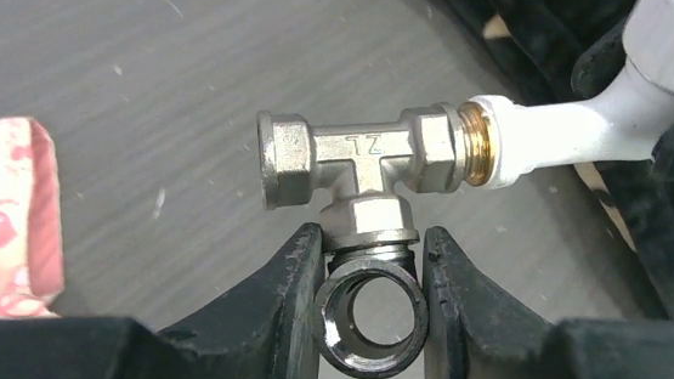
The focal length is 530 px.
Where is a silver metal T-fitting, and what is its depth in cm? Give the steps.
Position in the image: (351, 160)
Endpoints: (368, 124), (381, 377)
Size in pixels = √((381 − 368)² + (377 − 124)²) = 253 px
Actual size ≈ 6.2 cm
Depth = focal length × actual size ÷ size in pixels = 530 × 6.2 ÷ 253 = 13.0 cm
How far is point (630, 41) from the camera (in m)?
0.139
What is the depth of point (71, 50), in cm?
43.0
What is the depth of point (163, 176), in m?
0.412
